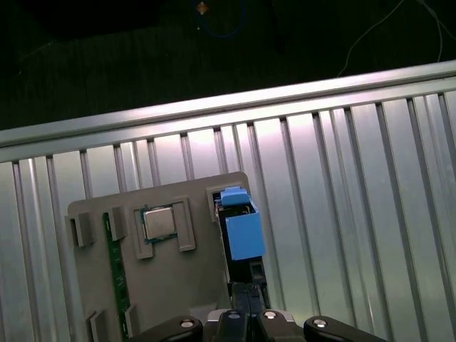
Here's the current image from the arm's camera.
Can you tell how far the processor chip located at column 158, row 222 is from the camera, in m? Approximately 0.304 meters.
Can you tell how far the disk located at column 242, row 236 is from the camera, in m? Approximately 0.168 meters.
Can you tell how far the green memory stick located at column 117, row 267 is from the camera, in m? Approximately 0.294 meters.
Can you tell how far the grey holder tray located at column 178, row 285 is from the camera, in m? Approximately 0.311 meters.
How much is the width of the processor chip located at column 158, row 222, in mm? My estimate is 32 millimeters.
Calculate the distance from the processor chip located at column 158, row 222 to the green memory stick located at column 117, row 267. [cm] Best guess: 6.2 centimeters.
